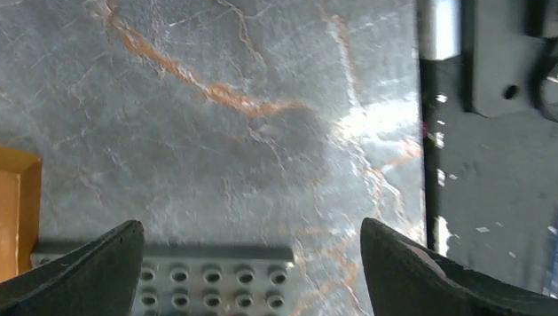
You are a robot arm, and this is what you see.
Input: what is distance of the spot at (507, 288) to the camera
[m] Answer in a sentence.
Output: The distance between the lens and the spot at (507, 288) is 0.086 meters.
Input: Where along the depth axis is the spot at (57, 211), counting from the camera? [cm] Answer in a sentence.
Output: Seen from the camera, the spot at (57, 211) lies at a depth of 17.4 centimeters.
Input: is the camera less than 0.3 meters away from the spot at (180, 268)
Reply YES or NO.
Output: YES.
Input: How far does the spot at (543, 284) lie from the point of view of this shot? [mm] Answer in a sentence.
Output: In camera coordinates, the spot at (543, 284) has a depth of 216 millimeters.
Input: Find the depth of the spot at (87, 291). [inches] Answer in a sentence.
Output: From the viewpoint of this photo, the spot at (87, 291) is 3.7 inches away.
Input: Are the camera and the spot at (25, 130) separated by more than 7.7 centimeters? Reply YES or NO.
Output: YES.
